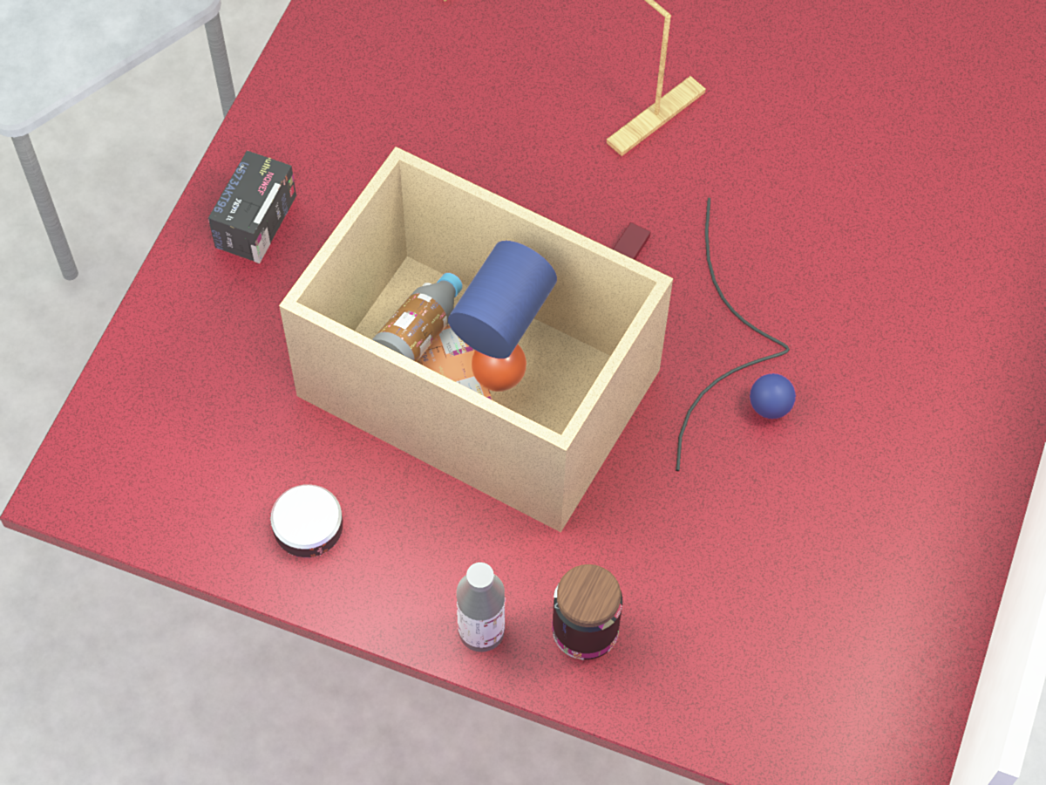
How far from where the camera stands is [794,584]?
231.2cm

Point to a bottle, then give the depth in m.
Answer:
(480, 609), 2.161 m

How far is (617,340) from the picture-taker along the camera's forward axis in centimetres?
241.6

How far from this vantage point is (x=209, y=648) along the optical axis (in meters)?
3.12

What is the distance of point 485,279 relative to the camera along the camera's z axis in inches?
88.68

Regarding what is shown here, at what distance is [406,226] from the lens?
2.46 meters

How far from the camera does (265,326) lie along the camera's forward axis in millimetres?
2477

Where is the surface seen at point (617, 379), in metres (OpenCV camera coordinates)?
(0.110, -0.015, 2.233)

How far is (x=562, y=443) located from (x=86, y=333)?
1503mm

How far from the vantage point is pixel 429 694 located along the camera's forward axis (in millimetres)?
3091

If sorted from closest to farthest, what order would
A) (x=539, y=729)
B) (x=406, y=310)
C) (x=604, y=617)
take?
(x=604, y=617), (x=406, y=310), (x=539, y=729)

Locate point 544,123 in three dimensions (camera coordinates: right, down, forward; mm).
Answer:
(29, -368, 2636)

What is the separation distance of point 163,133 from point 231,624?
1004mm

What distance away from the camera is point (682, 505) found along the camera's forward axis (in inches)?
92.96

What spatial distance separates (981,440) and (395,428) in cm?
73.2

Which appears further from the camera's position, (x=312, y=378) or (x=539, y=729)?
(x=539, y=729)

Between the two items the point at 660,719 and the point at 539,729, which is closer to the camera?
the point at 660,719

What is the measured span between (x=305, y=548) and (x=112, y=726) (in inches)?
36.50
